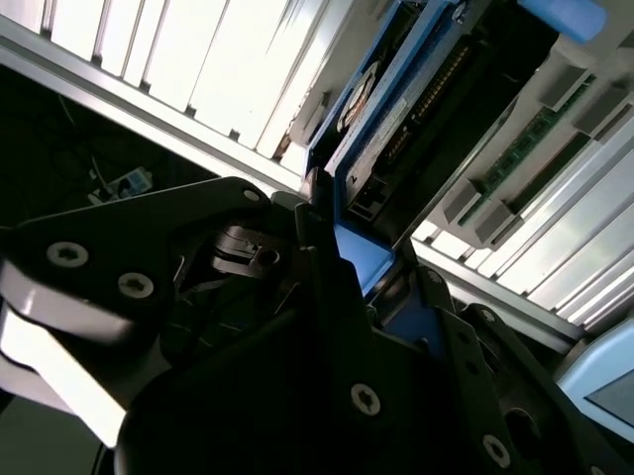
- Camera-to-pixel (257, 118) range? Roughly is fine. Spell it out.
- Thirty-two centimetres.
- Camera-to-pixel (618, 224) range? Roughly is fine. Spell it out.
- Thirty-five centimetres.
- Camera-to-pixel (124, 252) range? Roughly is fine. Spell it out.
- Seven centimetres.
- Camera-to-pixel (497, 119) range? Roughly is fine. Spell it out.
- Twelve centimetres.
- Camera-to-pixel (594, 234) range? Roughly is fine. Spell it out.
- Thirty-five centimetres.
